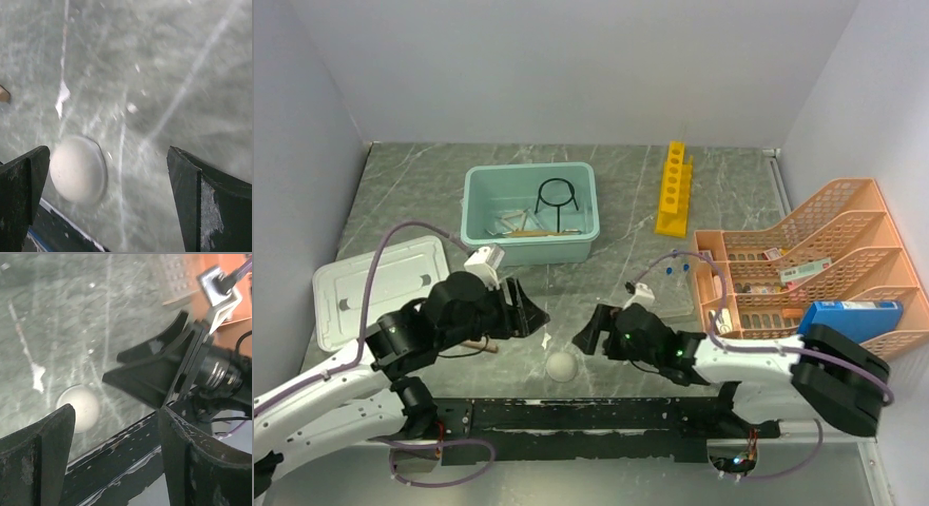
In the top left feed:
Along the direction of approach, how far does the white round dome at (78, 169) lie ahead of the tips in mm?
About 18 mm, forward only.
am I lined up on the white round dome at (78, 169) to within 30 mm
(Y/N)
N
